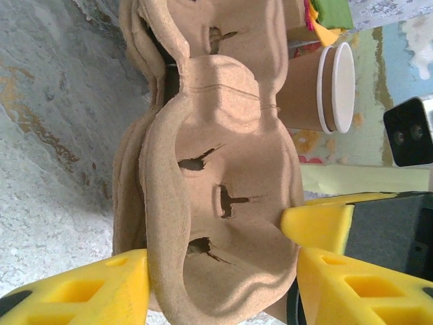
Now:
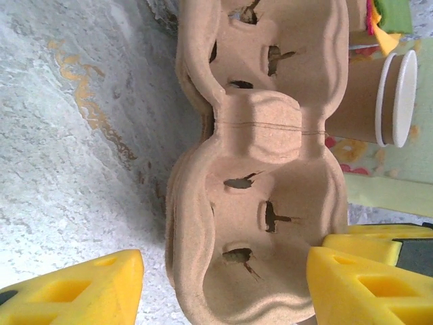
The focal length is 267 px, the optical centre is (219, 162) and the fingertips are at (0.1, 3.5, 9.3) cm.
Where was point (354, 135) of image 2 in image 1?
[303, 124]
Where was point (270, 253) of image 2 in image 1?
[227, 241]
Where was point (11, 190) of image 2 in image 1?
out of view
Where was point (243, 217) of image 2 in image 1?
[198, 204]
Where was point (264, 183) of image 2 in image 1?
[216, 166]
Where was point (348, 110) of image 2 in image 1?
[294, 101]
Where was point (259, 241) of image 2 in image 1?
[216, 228]
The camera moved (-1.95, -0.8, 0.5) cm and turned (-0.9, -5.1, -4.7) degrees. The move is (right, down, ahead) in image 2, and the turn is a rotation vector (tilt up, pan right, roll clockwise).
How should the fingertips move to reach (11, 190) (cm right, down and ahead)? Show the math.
Match in image 1: out of view, so can't triangulate
Depth by eye ≈ 11.6 cm
Right of the camera ≈ -9.2 cm
Down from the camera ≈ 1.2 cm
From the fingertips = (right, down, depth) - fingertips = (-9.2, 1.2, 11.6) - (0.1, 3.5, 9.3) = (-9.3, -2.3, 2.3) cm
Between the fingers? no
